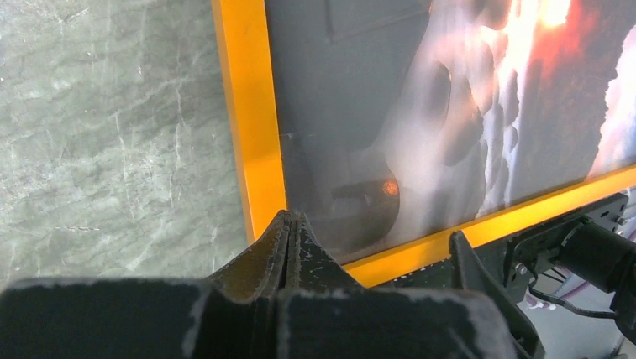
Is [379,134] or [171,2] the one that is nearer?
[171,2]

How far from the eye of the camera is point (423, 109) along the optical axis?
25.0cm

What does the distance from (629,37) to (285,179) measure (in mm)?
322

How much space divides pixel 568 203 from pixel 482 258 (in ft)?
0.319

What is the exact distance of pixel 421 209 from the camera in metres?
0.274

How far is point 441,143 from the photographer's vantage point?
0.265 m

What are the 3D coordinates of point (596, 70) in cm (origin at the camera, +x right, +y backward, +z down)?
(23.5, -30.9, -9.3)

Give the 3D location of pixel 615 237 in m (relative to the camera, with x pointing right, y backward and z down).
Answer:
(0.322, -0.397, 0.063)

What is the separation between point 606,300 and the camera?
0.597 metres

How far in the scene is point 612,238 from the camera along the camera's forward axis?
39.6 centimetres

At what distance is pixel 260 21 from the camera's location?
17.0 centimetres

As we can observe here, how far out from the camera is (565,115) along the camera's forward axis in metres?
0.311

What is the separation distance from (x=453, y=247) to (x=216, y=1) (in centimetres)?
19.1

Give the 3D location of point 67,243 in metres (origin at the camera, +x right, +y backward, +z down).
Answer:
(-0.143, -0.202, 0.037)

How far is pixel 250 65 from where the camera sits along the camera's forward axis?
6.89 inches

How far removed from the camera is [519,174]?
0.308m

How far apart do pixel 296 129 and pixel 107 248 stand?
0.438 ft

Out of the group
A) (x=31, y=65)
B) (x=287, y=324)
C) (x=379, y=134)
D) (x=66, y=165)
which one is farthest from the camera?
(x=379, y=134)

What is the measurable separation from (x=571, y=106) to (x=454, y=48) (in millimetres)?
143

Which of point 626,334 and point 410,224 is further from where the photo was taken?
point 626,334

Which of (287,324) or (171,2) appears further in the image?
(171,2)

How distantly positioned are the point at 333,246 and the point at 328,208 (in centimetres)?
2.9

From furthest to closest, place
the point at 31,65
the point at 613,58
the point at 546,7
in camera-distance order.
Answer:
1. the point at 613,58
2. the point at 546,7
3. the point at 31,65
